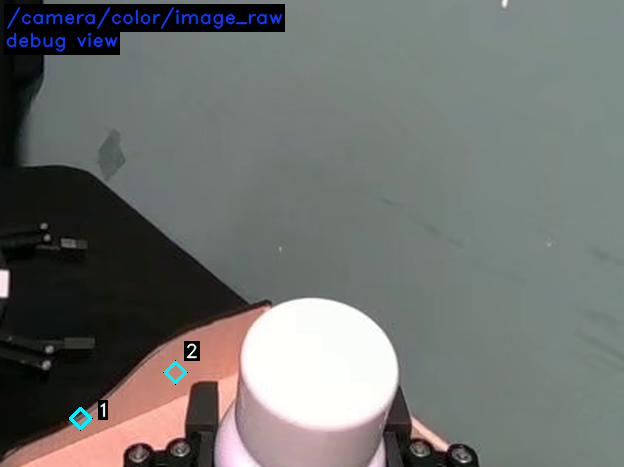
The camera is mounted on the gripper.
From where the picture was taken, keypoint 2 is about 0.373 metres away.
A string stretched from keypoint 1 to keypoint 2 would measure 0.064 metres.
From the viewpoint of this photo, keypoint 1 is 0.330 metres away.
